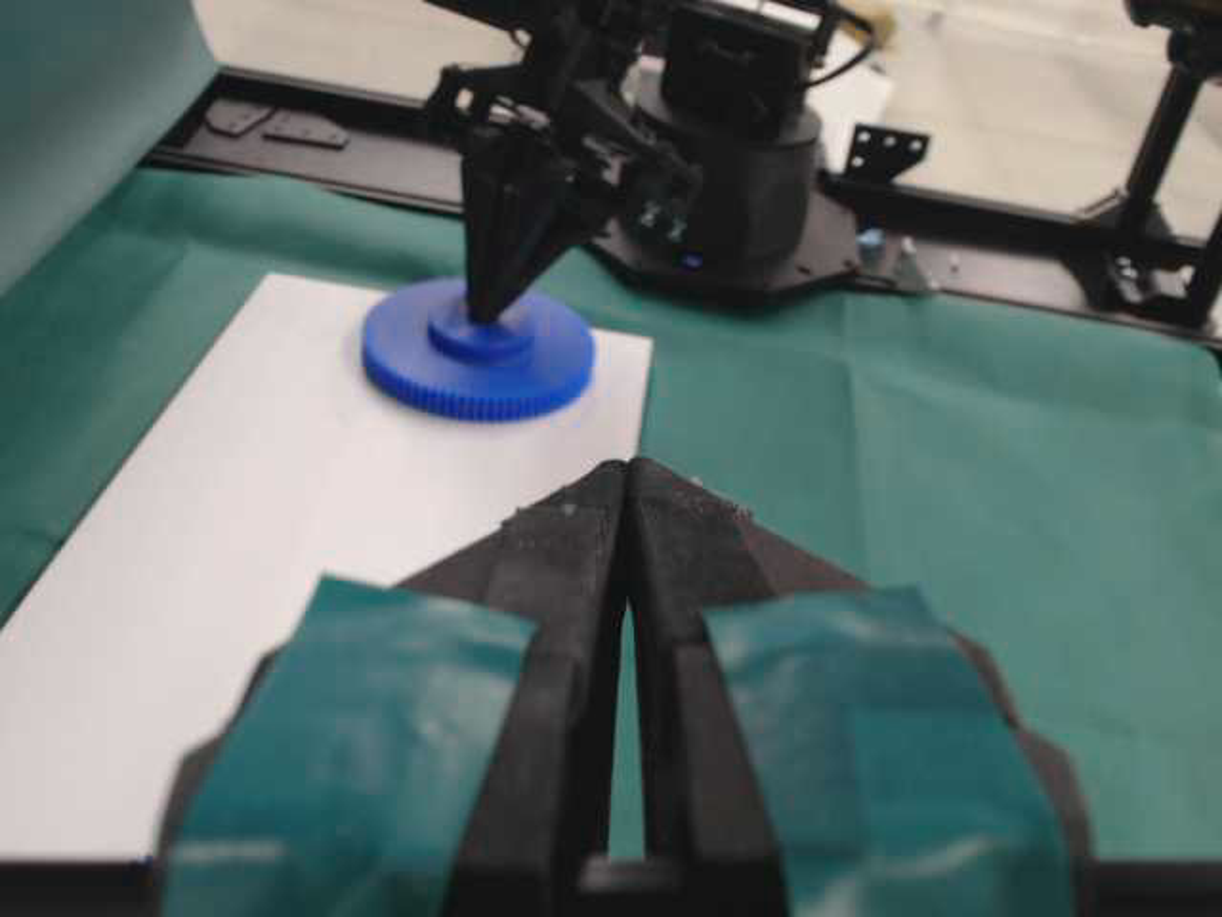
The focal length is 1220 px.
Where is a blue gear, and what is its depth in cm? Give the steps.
Pixel: (516, 367)
Opposite edges: (363, 332), (590, 371)
Size in the image = √((590 - 363)² + (371 - 332)²) = 230 px
True size ≈ 11.6 cm
Distance from the camera = focal length · true size / size in the image = 1220 · 11.6 / 230 = 61.5 cm
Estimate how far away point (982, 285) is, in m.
0.80
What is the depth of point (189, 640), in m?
0.45
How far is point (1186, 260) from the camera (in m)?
0.86
